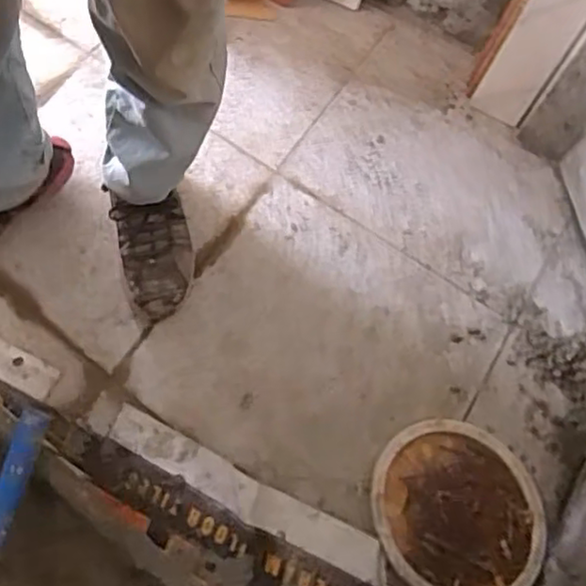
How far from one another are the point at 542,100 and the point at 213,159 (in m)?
0.508

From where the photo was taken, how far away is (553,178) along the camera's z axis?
108.7cm

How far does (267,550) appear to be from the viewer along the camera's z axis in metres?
0.872

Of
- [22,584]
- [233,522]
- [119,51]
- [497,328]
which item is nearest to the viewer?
[119,51]

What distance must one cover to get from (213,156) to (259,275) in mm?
208

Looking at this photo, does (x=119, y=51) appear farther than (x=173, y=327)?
No

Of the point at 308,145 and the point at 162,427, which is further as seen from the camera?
the point at 308,145

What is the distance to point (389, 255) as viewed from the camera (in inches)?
40.45

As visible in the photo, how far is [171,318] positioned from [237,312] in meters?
0.094

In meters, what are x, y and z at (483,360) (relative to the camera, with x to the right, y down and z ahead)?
(0.249, 0.079, 0.991)

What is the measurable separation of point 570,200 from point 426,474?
1.546ft

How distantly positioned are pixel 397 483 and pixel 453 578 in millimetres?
108

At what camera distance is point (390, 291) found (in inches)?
39.71

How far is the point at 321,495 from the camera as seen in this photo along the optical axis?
0.901 meters

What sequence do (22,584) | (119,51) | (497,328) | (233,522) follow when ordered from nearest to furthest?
1. (119,51)
2. (22,584)
3. (233,522)
4. (497,328)

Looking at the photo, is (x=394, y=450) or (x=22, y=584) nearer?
(x=22, y=584)

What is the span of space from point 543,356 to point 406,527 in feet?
0.987

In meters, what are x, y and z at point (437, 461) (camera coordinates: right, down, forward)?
(0.169, 0.195, 0.922)

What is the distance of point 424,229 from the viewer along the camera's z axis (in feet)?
3.417

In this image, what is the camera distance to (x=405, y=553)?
34.87 inches

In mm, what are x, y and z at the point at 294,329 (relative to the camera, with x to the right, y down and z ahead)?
(-4, 44, 971)

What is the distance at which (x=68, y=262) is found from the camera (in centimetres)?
95.1

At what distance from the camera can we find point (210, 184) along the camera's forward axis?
1023mm
